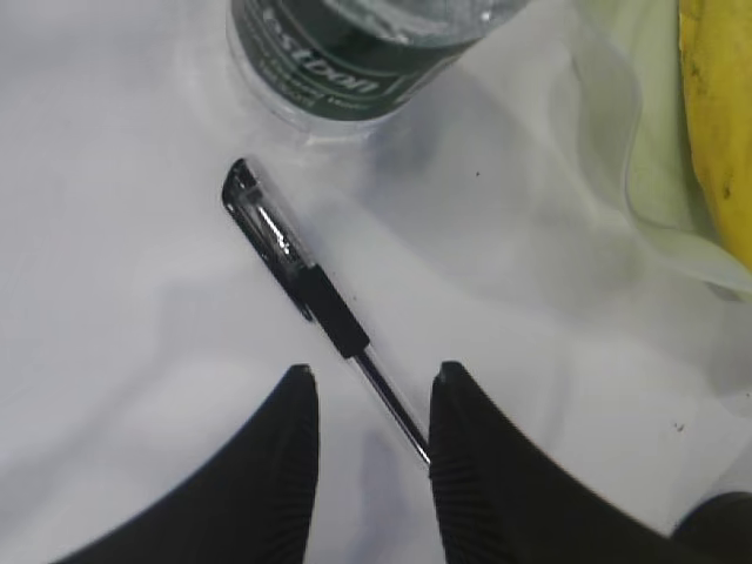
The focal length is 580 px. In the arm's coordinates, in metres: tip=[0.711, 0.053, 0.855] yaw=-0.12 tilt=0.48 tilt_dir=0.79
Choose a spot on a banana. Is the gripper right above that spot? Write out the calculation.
Banana: pixel (720, 129)
Where the gripper would land: (305, 330)
Gap right in the image ≈ 0.143 m
Gap up in the image ≈ 0.066 m
Image right, in the arm's axes = (cos(yaw), sin(yaw)) = (cos(-0.12), sin(-0.12)) = (0.993, -0.120)
Image up, in the arm's axes = (-sin(yaw), cos(yaw)) = (0.120, 0.993)
Move = gap right · image right + gap up · image up = 0.143 · (0.993, -0.120) + 0.066 · (0.120, 0.993) = (0.150, 0.048) m
New position = tip + move = (0.711, 0.053) + (0.150, 0.048) = (0.861, 0.101) m
Length of the move = √(0.150² + 0.048²) = 0.157 m
Lined up (within 0.02 m)? 0.157 ≥ 0.02, so no
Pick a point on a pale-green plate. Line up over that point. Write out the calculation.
Pale-green plate: pixel (639, 165)
Where the gripper would land: (305, 330)
Gap right in the image ≈ 0.132 m
Gap up in the image ≈ 0.056 m
Image right, in the arm's axes = (cos(yaw), sin(yaw)) = (cos(-0.12), sin(-0.12)) = (0.993, -0.120)
Image up, in the arm's axes = (-sin(yaw), cos(yaw)) = (0.120, 0.993)
Move = gap right · image right + gap up · image up = 0.132 · (0.993, -0.120) + 0.056 · (0.120, 0.993) = (0.138, 0.040) m
New position = tip + move = (0.711, 0.053) + (0.138, 0.040) = (0.849, 0.093) m
Length of the move = √(0.138² + 0.040²) = 0.144 m
Already lined up (within 0.02 m)? 0.144 ≥ 0.02, so no
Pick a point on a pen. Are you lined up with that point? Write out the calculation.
Pen: pixel (308, 290)
Where the gripper would land: (305, 330)
Gap right in the image ≈ 0.000 m
Gap up in the image ≈ 0.013 m
Image right, in the arm's axes = (cos(yaw), sin(yaw)) = (cos(-0.12), sin(-0.12)) = (0.993, -0.120)
Image up, in the arm's axes = (-sin(yaw), cos(yaw)) = (0.120, 0.993)
Move = gap right · image right + gap up · image up = 0.000 · (0.993, -0.120) + 0.013 · (0.120, 0.993) = (0.002, 0.013) m
New position = tip + move = (0.711, 0.053) + (0.002, 0.013) = (0.713, 0.066) m
Length of the move = √(0.002² + 0.013²) = 0.013 m
Lined up (within 0.02 m)? 0.013 < 0.02, so yes
